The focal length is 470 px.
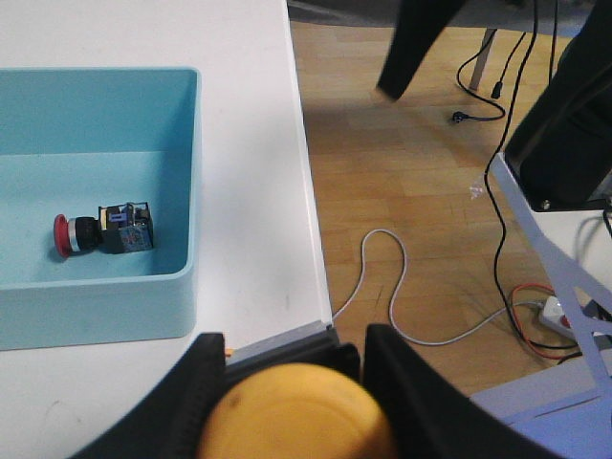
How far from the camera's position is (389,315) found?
48.52 inches

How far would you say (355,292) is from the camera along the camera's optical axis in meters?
1.271

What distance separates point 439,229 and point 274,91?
3.186ft

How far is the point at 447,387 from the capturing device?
0.076 m

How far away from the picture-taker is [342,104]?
70.11 inches

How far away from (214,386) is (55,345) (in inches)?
13.05

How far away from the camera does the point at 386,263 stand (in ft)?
4.370

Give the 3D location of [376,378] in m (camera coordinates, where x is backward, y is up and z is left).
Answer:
(-0.095, -0.034, -0.014)

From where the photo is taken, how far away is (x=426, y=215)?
1.456 meters

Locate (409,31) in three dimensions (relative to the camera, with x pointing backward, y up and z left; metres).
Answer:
(-0.274, 0.103, -0.060)

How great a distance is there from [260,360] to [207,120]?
0.473 meters

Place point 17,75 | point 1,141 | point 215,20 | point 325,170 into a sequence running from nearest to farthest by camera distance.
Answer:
point 17,75 < point 1,141 < point 215,20 < point 325,170

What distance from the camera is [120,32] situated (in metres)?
0.643

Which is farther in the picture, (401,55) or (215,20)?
(215,20)

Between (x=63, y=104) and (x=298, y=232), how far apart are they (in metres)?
0.268

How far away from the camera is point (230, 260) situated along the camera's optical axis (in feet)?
1.403

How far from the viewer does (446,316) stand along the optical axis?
1.239 metres

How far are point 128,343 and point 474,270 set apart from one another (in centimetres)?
115.2

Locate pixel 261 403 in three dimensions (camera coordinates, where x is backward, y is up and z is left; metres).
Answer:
(-0.081, -0.033, 0.008)

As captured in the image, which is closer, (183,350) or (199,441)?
(199,441)

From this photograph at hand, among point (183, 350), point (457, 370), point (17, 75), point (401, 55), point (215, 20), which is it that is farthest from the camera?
point (457, 370)

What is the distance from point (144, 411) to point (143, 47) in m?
0.634

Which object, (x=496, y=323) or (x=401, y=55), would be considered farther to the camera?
(x=496, y=323)
